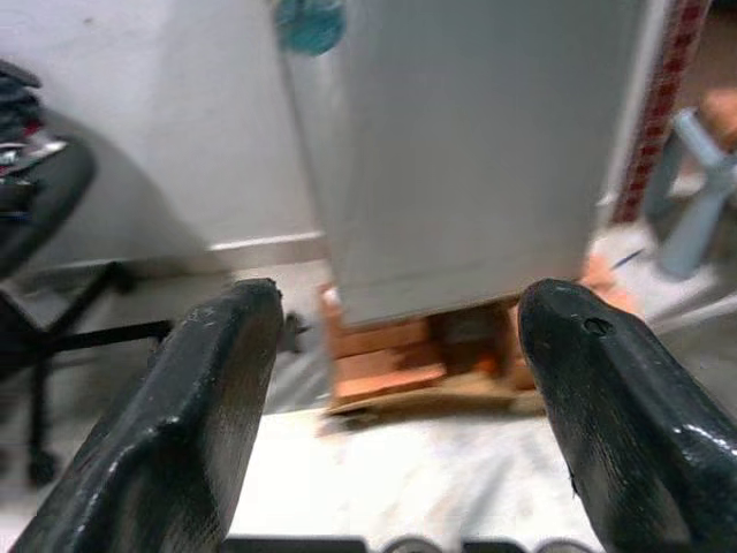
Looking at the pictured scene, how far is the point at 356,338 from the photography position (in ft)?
3.099

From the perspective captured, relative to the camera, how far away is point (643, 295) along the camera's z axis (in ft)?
3.516

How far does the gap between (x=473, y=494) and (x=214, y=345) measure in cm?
85.2

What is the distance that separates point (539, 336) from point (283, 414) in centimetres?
94.4

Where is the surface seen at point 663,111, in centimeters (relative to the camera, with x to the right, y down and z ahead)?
(65.9, -36.9, 105.7)

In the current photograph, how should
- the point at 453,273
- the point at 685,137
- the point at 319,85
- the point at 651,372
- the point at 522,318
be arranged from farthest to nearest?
the point at 685,137 > the point at 453,273 > the point at 319,85 > the point at 522,318 > the point at 651,372

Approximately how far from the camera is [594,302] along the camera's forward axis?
3.21 inches

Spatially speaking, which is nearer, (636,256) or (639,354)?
(639,354)

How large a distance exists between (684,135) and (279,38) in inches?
38.75

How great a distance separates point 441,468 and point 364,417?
0.571 ft

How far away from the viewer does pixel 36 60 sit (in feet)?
3.133

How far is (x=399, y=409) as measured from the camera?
925 mm

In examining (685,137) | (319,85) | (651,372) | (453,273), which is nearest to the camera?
(651,372)

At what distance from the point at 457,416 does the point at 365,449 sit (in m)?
0.188

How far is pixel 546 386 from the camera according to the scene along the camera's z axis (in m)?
0.093

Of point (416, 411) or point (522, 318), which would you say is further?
point (416, 411)

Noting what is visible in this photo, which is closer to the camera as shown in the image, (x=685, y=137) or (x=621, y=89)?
(x=621, y=89)

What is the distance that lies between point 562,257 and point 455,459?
409 millimetres

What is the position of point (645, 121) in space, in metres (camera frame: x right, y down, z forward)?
(0.626, -0.351, 1.070)

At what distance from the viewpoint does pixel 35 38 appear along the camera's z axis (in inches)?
36.68

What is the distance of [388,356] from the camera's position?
95.4cm

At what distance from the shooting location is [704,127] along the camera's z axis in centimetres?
103.2

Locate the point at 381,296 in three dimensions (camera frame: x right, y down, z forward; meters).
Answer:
(0.017, 0.037, 0.808)
